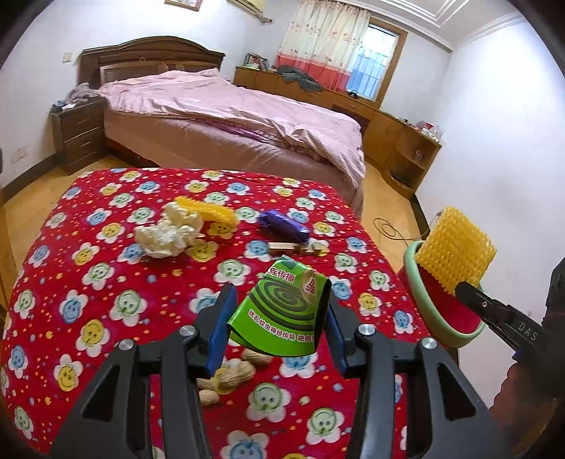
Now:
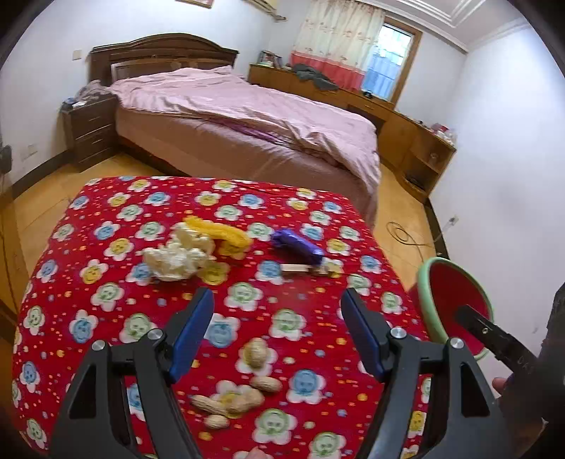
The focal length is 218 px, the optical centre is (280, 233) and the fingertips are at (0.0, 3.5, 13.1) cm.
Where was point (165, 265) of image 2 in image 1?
[156, 242]
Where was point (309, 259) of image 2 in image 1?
[296, 238]
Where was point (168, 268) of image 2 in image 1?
[159, 245]
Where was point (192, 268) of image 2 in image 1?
[183, 243]
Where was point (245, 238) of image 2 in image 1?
[233, 217]
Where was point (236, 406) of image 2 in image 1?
[226, 380]
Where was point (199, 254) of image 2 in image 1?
[189, 229]
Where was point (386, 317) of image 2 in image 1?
[375, 293]
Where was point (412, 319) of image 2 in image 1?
[402, 296]
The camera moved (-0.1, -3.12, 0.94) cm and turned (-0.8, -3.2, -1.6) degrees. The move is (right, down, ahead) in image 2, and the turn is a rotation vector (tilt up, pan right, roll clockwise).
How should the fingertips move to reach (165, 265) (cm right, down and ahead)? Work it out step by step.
In image 1: (156, 242)
Lens distortion: too large to triangulate
Estimated depth ≈ 20.4 cm
Right of the camera ≈ -12.0 cm
Down from the camera ≈ 3.4 cm
From the fingertips = (right, down, depth) − fingertips = (-12.0, 3.4, 20.4) − (0.0, 3.5, 13.1) = (-12.0, -0.1, 7.3) cm
Would the fingertips close on that exact spot? no
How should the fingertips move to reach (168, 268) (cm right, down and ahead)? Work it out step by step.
In image 1: (159, 245)
Lens distortion: too large to triangulate
Estimated depth ≈ 20.5 cm
Right of the camera ≈ -11.7 cm
Down from the camera ≈ 3.7 cm
From the fingertips = (right, down, depth) − fingertips = (-11.7, 3.7, 20.5) − (0.0, 3.5, 13.1) = (-11.7, 0.2, 7.4) cm
Would the fingertips close on that exact spot? no
